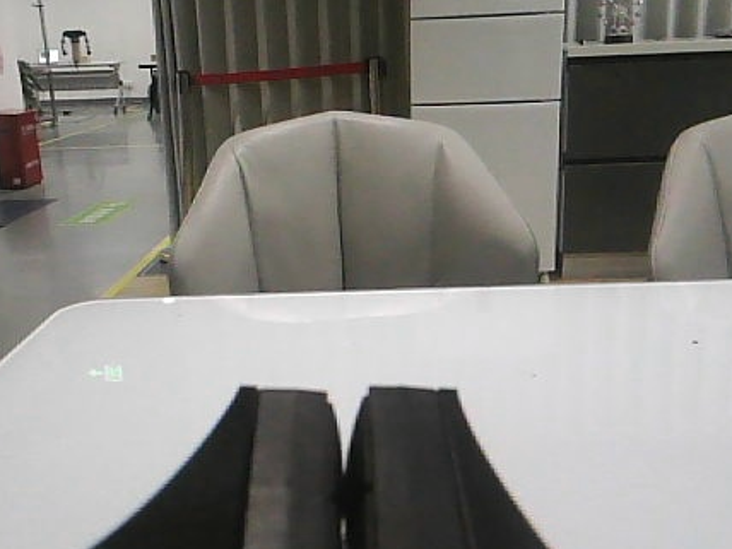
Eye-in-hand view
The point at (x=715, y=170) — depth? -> ~42.1 in
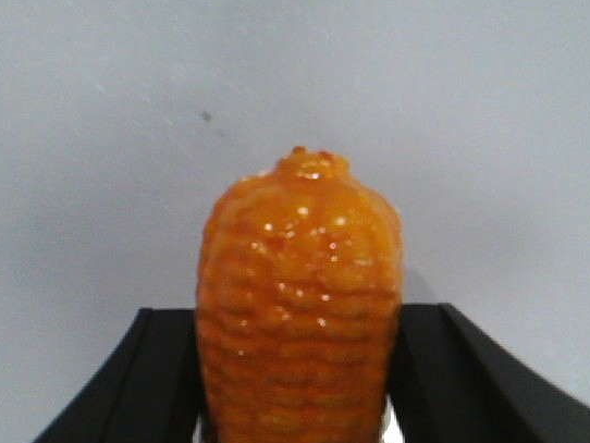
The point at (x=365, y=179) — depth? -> ~6.2 in
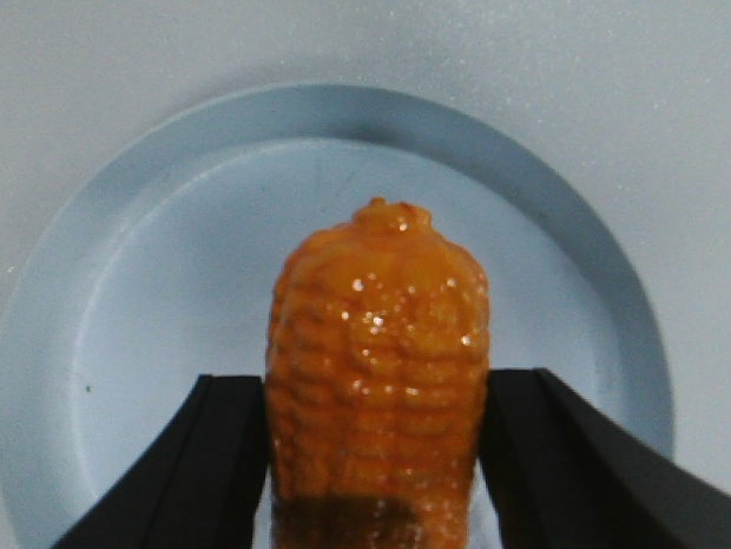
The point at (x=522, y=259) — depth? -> ~6.8 in
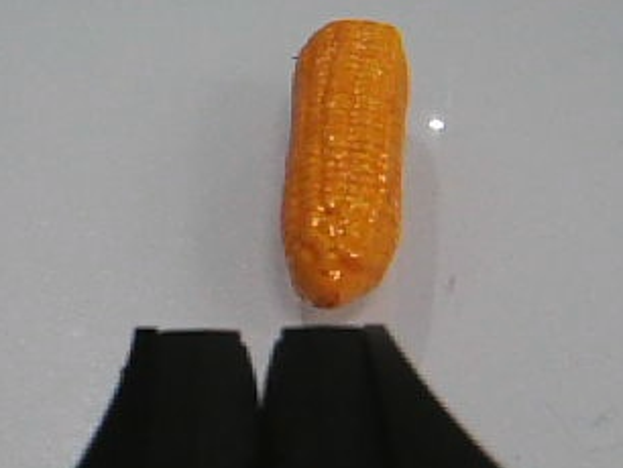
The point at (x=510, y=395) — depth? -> ~12.0 in
